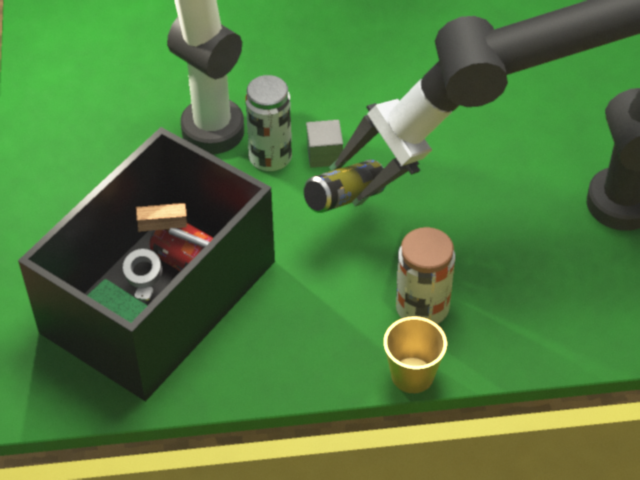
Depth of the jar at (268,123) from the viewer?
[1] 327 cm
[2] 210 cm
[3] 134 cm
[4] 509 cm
2
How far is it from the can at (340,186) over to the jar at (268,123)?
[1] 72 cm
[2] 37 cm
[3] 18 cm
3
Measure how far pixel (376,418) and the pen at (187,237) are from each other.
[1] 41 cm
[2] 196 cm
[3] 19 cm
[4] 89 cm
4
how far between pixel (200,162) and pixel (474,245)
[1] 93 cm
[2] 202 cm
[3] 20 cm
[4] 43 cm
4
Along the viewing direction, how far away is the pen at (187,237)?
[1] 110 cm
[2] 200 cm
2
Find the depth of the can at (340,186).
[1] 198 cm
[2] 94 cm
1
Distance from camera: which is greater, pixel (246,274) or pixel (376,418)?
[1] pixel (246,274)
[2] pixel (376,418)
2
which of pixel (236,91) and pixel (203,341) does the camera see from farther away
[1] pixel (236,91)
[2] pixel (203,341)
1
